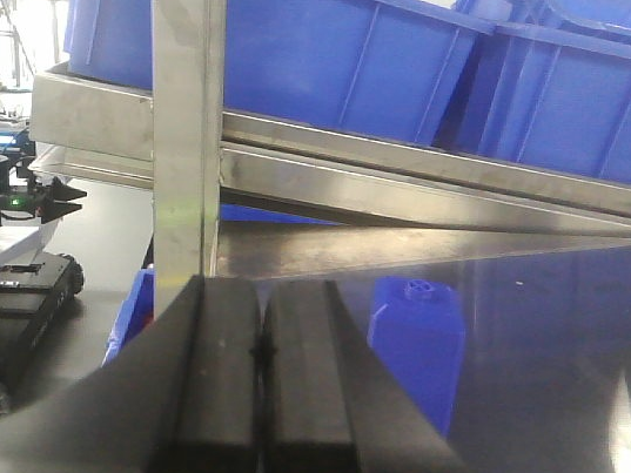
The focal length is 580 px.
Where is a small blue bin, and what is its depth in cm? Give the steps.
Position in the image: (552, 94)
Edges: (545, 166), (572, 34)
Apparent size = sqrt((572 - 545)^2 + (166 - 34)^2) = 135 px
True size: about 14.1 cm
Distance from the camera = focal length * true size / apparent size = 580 * 14.1 / 135 = 60.6 cm
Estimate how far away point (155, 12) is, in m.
0.500
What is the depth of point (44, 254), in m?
1.681
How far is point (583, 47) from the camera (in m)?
0.594
